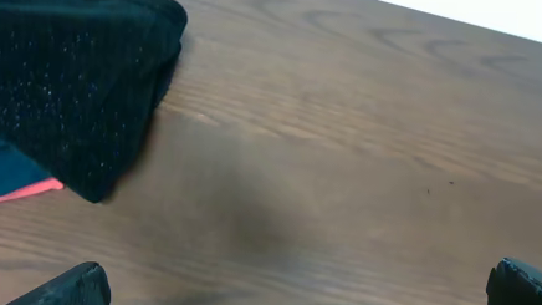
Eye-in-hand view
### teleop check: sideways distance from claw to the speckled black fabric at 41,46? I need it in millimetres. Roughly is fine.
left 205 mm

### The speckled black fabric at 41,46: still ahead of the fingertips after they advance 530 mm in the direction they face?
no

